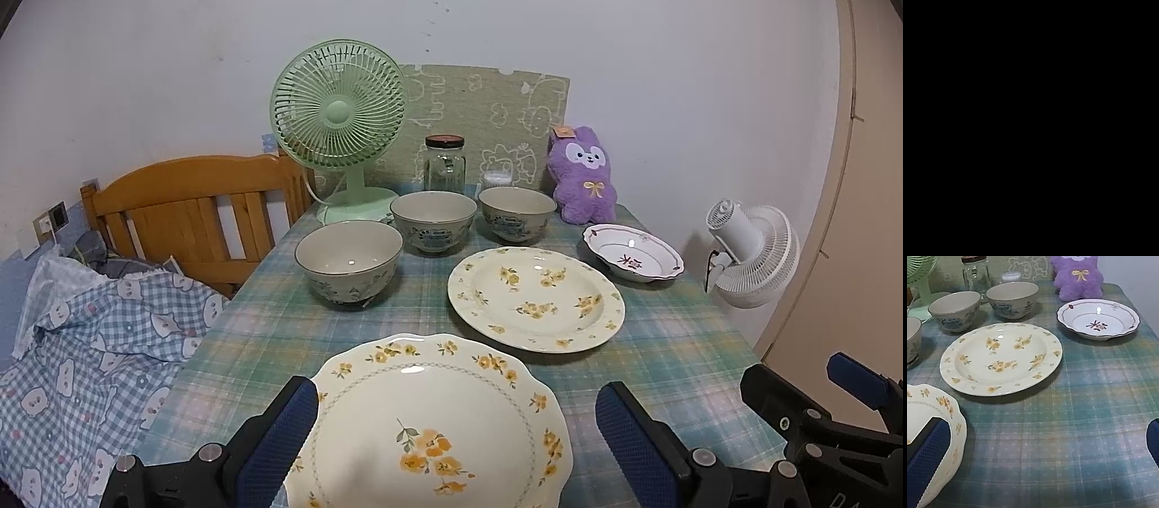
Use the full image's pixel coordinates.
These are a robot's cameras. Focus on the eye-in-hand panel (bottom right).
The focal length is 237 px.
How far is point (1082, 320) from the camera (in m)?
0.529
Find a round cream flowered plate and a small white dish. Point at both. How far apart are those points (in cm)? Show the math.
Round cream flowered plate: pixel (1000, 358), depth ≈ 42.1 cm
Small white dish: pixel (1098, 319), depth ≈ 53.5 cm
Offset across the image ≈ 22.0 cm
Depth offset = 53.5 − 42.1 = 11.4 cm
Distance = √(offset across the image² + depth offset²) = √(22.0² + 11.4²) = 24.8 cm
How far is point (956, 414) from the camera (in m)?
0.280
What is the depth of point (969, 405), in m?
0.338
